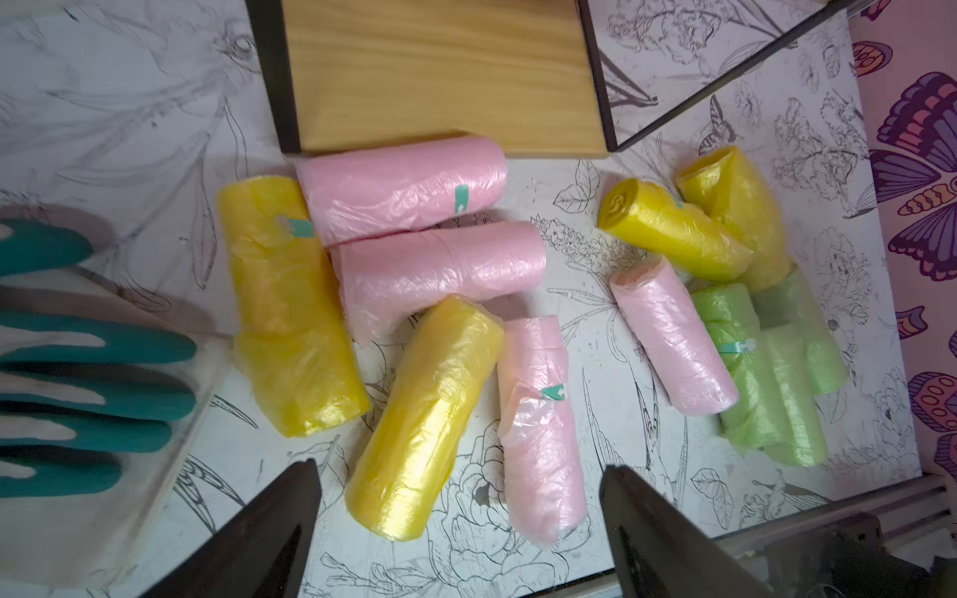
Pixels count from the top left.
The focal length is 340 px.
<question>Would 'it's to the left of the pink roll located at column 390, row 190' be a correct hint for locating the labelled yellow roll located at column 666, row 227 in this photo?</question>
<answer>no</answer>
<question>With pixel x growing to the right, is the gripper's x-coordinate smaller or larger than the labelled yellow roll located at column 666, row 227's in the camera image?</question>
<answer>smaller</answer>
